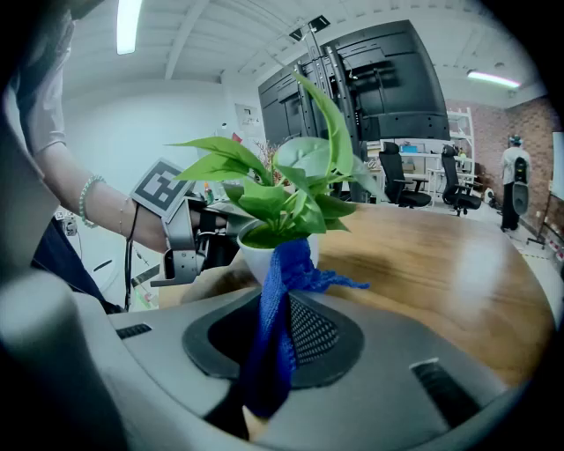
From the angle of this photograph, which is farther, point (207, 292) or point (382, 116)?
point (382, 116)

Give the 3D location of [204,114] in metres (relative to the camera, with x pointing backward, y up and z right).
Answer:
(-1.303, 1.441, -1.018)

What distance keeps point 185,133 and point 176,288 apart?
1899 millimetres

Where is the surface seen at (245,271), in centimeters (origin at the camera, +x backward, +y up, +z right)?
(-21.4, -8.0, -6.1)

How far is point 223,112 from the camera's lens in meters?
1.447

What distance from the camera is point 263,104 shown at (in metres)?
0.842

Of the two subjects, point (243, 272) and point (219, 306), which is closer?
point (219, 306)

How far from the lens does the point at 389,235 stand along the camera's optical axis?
22.8 cm

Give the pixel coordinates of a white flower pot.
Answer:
[262, 256]

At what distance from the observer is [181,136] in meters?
1.219

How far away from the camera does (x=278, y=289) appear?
0.097 meters

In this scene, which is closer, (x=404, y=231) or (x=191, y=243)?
(x=191, y=243)

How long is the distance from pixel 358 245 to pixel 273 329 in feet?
0.682

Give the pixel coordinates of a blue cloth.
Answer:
[278, 295]

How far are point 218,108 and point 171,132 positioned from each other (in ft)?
2.357

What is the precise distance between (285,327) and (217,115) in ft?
7.325

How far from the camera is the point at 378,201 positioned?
5.685 ft

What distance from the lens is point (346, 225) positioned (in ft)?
0.997

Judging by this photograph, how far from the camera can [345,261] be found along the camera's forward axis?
19.6 cm
